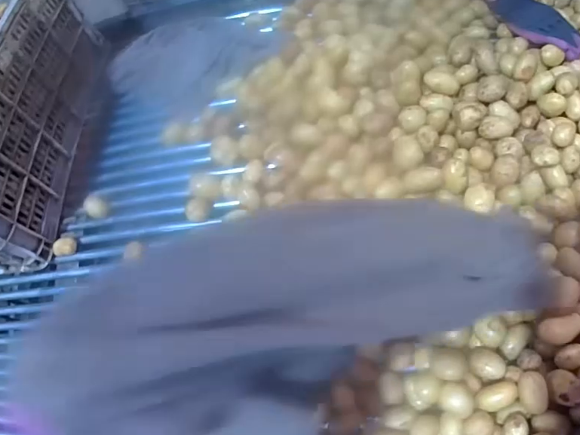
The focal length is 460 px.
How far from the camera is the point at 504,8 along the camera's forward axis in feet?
2.183

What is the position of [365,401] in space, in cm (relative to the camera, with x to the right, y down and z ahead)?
(8.7, 22.2, 52.3)

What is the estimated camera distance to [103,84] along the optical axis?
82.0 cm

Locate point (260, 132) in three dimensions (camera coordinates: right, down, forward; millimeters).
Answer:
(-48, -129, 701)

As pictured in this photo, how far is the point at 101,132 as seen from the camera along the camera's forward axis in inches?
31.41

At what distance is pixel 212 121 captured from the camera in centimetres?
73.2

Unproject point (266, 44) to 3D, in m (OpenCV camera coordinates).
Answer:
(-0.052, -0.297, 0.758)

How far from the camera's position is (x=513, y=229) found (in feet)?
1.207

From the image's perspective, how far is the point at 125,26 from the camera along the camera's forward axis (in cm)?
85.8

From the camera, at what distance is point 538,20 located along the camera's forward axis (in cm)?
62.9

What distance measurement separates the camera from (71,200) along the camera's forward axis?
31.19 inches

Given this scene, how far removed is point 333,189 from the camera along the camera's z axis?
63.4 cm
